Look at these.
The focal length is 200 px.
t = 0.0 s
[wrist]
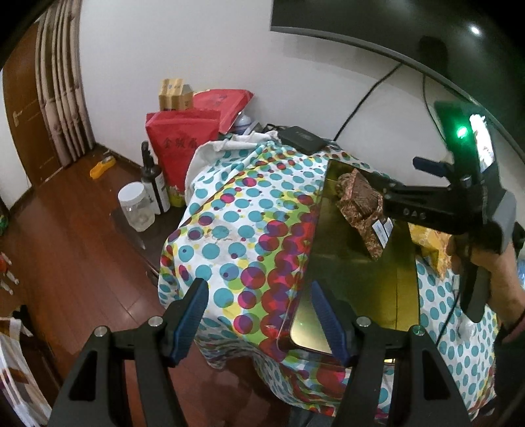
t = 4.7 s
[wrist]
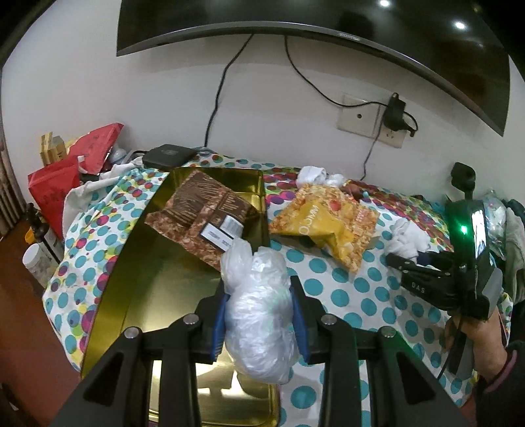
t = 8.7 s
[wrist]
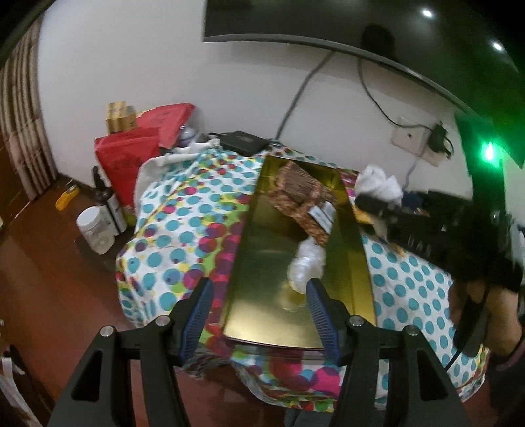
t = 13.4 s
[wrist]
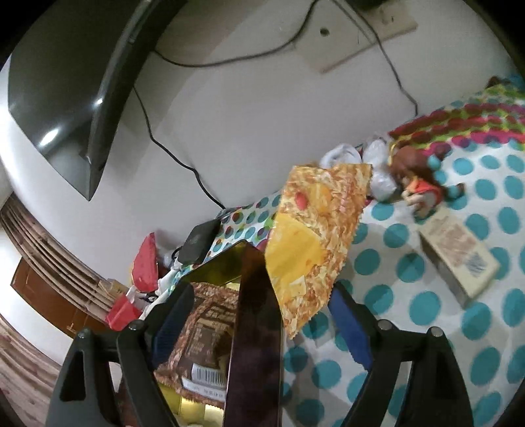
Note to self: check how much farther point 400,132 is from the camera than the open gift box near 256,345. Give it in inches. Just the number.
2.2

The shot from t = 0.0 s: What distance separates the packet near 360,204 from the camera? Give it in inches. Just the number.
9.9

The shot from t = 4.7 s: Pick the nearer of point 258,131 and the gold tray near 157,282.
gold tray near 157,282

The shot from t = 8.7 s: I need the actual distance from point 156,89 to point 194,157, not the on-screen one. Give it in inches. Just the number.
15.5

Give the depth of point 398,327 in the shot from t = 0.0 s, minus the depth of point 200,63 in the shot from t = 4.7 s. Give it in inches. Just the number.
-5.5

